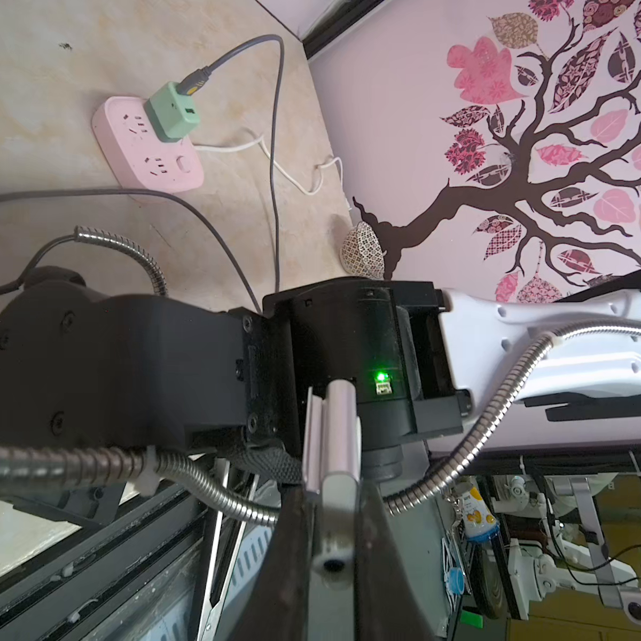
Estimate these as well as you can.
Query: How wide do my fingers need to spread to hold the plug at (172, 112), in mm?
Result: 51 mm
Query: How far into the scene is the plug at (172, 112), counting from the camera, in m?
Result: 0.365 m
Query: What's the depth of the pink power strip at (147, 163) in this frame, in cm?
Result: 36.3 cm
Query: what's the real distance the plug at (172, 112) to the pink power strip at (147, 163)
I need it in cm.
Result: 5.5 cm
